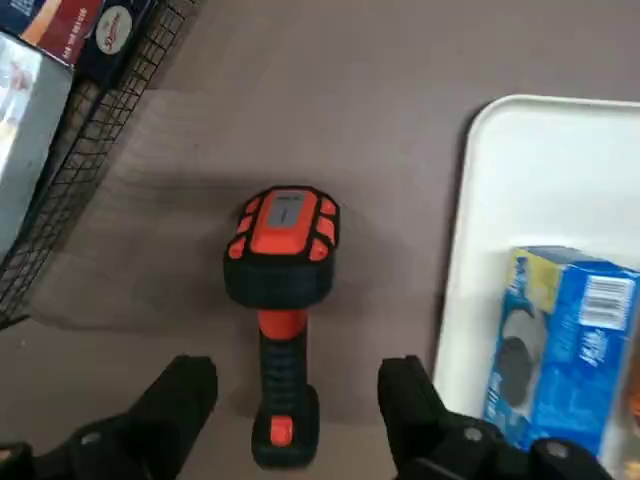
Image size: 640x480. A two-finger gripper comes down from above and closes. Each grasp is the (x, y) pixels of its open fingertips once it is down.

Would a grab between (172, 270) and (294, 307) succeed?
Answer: No

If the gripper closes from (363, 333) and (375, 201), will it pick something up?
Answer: No

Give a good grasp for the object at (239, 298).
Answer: [[221, 234], [347, 271]]

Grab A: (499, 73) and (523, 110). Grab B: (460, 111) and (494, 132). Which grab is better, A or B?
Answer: B

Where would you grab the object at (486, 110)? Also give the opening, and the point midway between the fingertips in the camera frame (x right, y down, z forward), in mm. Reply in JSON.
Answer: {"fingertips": [[445, 138], [490, 149]], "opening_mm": 35, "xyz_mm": [107, -74, 285]}

